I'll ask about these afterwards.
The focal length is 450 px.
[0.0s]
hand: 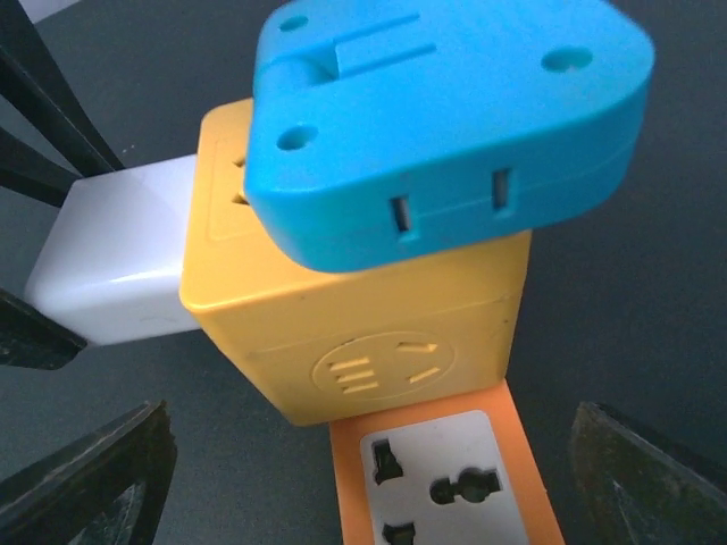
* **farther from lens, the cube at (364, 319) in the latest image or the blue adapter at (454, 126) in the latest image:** the cube
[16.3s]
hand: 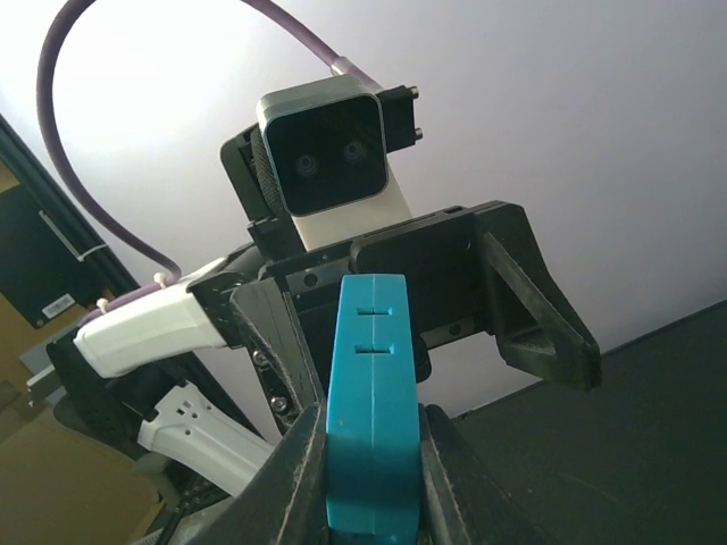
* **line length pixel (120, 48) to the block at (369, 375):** 69.8 centimeters
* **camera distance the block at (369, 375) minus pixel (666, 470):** -35.7 centimeters
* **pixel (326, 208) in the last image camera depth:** 18.3 centimeters
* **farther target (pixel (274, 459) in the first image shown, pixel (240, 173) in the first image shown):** pixel (274, 459) in the first image shown
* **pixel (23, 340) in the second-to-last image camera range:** 10.9 centimeters
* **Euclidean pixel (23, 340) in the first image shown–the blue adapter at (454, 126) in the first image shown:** 11.5 centimeters
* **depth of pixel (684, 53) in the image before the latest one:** 21.6 centimeters
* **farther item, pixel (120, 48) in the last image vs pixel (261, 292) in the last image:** pixel (120, 48) in the last image
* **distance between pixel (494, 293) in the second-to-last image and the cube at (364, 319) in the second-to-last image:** 2.5 centimeters
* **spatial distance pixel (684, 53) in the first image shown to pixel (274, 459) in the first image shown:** 26.2 centimeters
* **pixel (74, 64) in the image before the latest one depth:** 33.8 centimeters
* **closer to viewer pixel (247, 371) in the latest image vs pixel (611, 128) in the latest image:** pixel (611, 128) in the latest image
